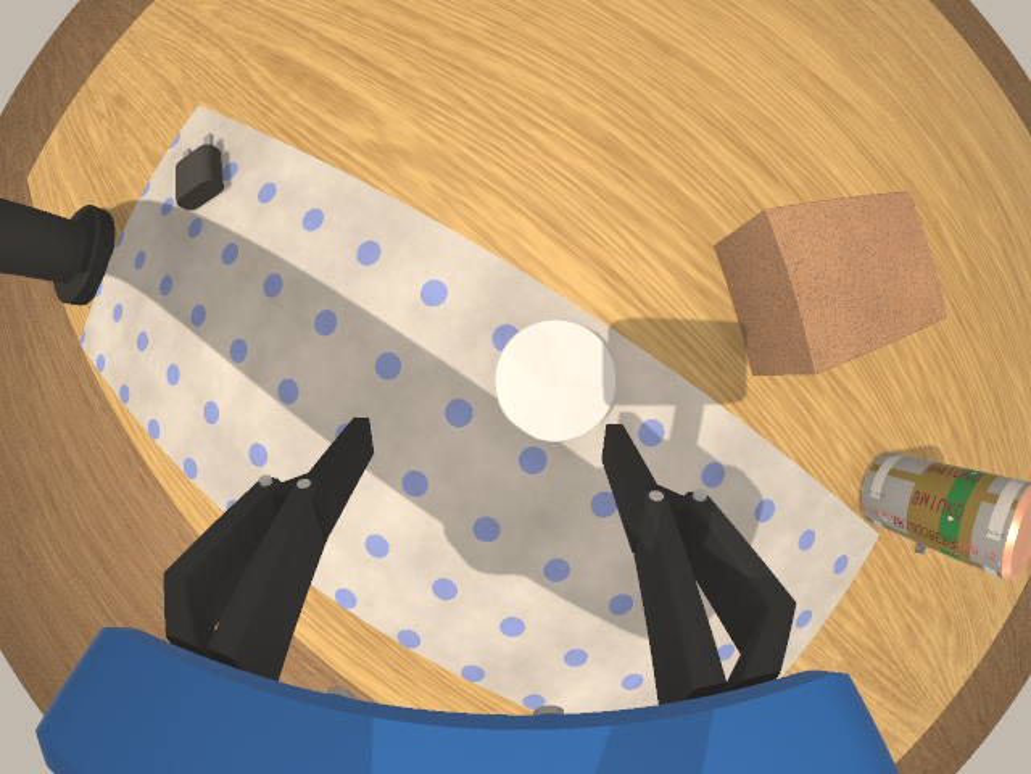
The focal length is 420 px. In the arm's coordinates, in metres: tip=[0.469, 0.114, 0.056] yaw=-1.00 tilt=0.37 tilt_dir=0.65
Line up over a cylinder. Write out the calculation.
Cylinder: pixel (554, 379)
Going straight down, the gripper lands at: (494, 427)
Error right in the image ≈ 0.030 m
Error up in the image ≈ 0.026 m
Image right, in the arm's axes = (cos(yaw), sin(yaw)) = (cos(-1.00), sin(-1.00)) = (0.540, -0.841)
Image up, in the arm's axes = (-sin(yaw), cos(yaw)) = (0.841, 0.540)
Move = error right · image right + error up · image up = 0.030 · (0.540, -0.841) + 0.026 · (0.841, 0.540) = (0.038, -0.011) m
Goal = tip + move = (0.469, 0.114) + (0.038, -0.011) = (0.507, 0.103) m
Distance to move = √(0.038² + (-0.011)²) = 0.040 m
Already lined up (within 0.02 m)? 0.040 ≥ 0.02, so no
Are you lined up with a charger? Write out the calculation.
Charger: pixel (198, 174)
Going straight down, the gripper lands at: (494, 427)
Error right in the image ≈ -0.204 m
Error up in the image ≈ 0.158 m
Image right, in the arm's axes = (cos(yaw), sin(yaw)) = (cos(-1.00), sin(-1.00)) = (0.540, -0.841)
Image up, in the arm's axes = (-sin(yaw), cos(yaw)) = (0.841, 0.540)
Move = error right · image right + error up · image up = -0.204 · (0.540, -0.841) + 0.158 · (0.841, 0.540) = (0.023, 0.257) m
Goal = tip + move = (0.469, 0.114) + (0.023, 0.257) = (0.492, 0.371) m
Distance to move = √(0.023² + 0.257²) = 0.258 m
Lined up (within 0.02 m)? 0.258 ≥ 0.02, so no
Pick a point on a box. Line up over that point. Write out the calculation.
Box: pixel (830, 281)
Going straight down, the gripper lands at: (494, 427)
Error right in the image ≈ 0.161 m
Error up in the image ≈ 0.077 m
Image right, in the arm's axes = (cos(yaw), sin(yaw)) = (cos(-1.00), sin(-1.00)) = (0.540, -0.841)
Image up, in the arm's axes = (-sin(yaw), cos(yaw)) = (0.841, 0.540)
Move = error right · image right + error up · image up = 0.161 · (0.540, -0.841) + 0.077 · (0.841, 0.540) = (0.152, -0.094) m
Goal = tip + move = (0.469, 0.114) + (0.152, -0.094) = (0.621, 0.020) m
Distance to move = √(0.152² + (-0.094)²) = 0.179 m
Already lined up (within 0.02 m)? 0.179 ≥ 0.02, so no
